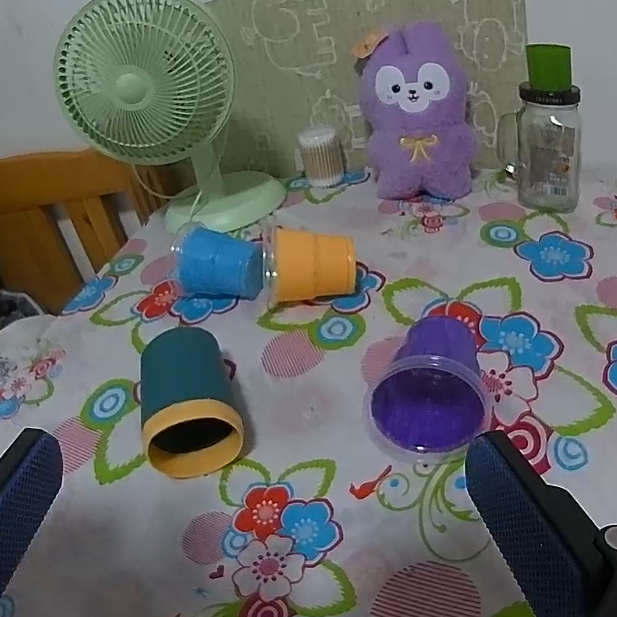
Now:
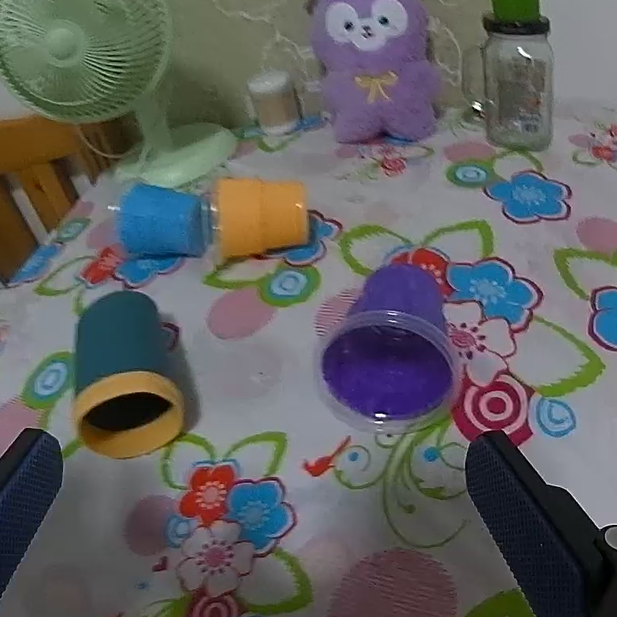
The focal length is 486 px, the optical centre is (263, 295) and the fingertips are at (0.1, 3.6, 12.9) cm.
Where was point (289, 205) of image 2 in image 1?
[341, 257]
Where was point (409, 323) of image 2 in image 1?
[448, 366]
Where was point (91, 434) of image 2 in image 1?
[156, 455]
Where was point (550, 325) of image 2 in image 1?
[569, 373]
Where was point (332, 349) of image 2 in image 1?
[379, 389]
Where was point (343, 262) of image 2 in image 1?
[387, 311]
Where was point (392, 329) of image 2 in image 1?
[432, 373]
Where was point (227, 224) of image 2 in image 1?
[282, 271]
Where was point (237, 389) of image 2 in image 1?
[290, 421]
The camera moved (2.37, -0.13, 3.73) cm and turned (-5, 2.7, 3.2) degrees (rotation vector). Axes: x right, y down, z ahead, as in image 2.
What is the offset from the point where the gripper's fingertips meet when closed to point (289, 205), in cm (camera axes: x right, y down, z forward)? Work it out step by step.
Match in image 1: (341, 257)
Lens distortion: small
With the camera's turn undone = (341, 257) rotated by (5, -2.7, -3.2) degrees = (315, 211)
Parallax in x = 315 - 289 = 26 px
Pixels from centre = 315 - 263 = 52 px
Depth = (focal length * move right - pixels from centre * move ahead) / parallax = (486 * 2.37 - 52 * 3.73) / 26 = (1151.82 - 193.96) / 26 = 957.86 / 26 = 36.8 cm
Right of the camera = (x - centre x) * depth / focal length = (289 - 263) * 36.8 / 486 = 2.0 cm
Down from the camera = (y - centre y) * depth / focal length = (205 - 295) * 36.8 / 486 = -6.8 cm
From the fingertips = (right, down, depth) - fingertips = (2.0, -6.8, 36.8) - (0.1, 3.6, 12.9) = (1.9, -10.4, 23.9) cm
Would the fingertips close on that exact spot? no
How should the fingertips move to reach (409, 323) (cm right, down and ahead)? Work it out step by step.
Match in image 1: (448, 366)
Lens distortion: too large to triangulate
Depth by eye ~ 21.5 cm
Right of the camera ~ 6.7 cm
Down from the camera ~ 1.3 cm
From the fingertips = (right, down, depth) - fingertips = (6.7, 1.3, 21.5) - (0.1, 3.6, 12.9) = (6.6, -2.3, 8.6) cm
Would the fingertips close on that exact spot? no
